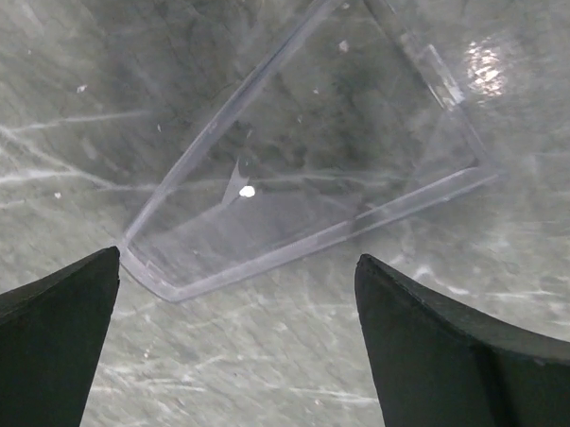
Query: I want to know how far the surface at (166, 247) is from the camera. (in centimeters)
Result: Approx. 17.3 centimetres.
Query: The surface at (166, 247) from the surface at (56, 343), distance? (in centimeters)
Result: Approx. 7.8 centimetres.
Query: how far away is the surface at (125, 212) from the camera in this shot
(in centimeters)
Result: Approx. 16.4 centimetres.
Query: distance from camera to the surface at (455, 252)? (in centimeters)
Result: Approx. 16.3 centimetres.
Query: Check whether the surface at (56, 343) lies at a greater depth than the surface at (62, 40). Answer yes or no.
Result: No.
Query: Looking at this photo, what's the depth of the surface at (533, 58)? (in centimeters)
Result: Approx. 12.3 centimetres.
Query: distance camera the surface at (355, 136)
(in centimeters)
Result: Approx. 14.0 centimetres.
